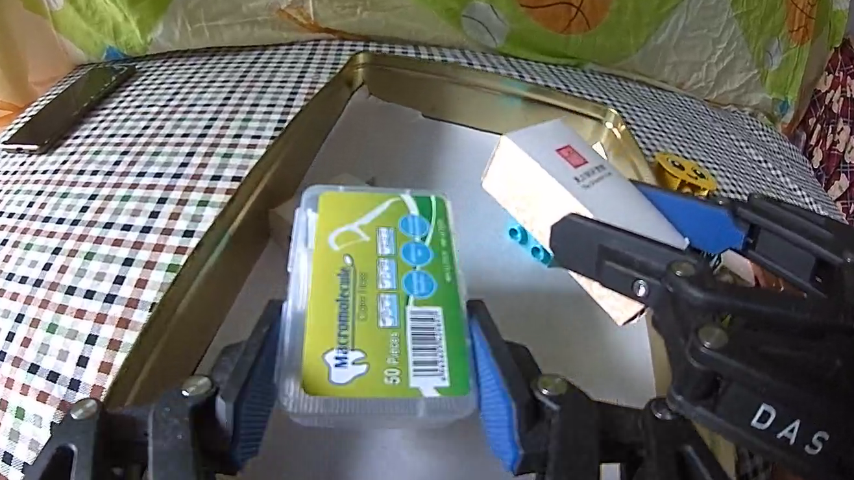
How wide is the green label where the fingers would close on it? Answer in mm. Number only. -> 42
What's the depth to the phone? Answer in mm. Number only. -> 291
